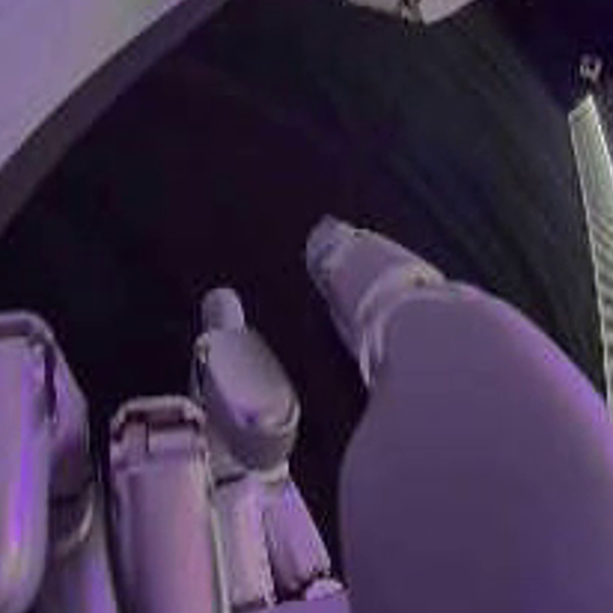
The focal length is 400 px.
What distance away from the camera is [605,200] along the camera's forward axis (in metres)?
2.071

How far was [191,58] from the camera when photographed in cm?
38.8

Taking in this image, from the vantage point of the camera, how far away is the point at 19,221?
251 millimetres

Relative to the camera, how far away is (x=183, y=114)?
0.370 metres

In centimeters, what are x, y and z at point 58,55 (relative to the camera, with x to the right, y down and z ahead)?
(-14.7, -12.1, 19.7)

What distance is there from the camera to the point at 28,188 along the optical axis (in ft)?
0.843

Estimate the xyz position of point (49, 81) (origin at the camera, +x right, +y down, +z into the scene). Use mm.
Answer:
(-156, -111, 204)

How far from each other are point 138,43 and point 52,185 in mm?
135

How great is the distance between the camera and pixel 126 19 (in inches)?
9.63

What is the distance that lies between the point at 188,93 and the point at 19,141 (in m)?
0.204

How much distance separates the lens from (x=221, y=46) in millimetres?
422

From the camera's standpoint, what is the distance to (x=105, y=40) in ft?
0.774

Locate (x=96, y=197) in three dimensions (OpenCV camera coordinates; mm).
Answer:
(-170, -73, 299)

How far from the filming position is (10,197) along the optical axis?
0.242 m
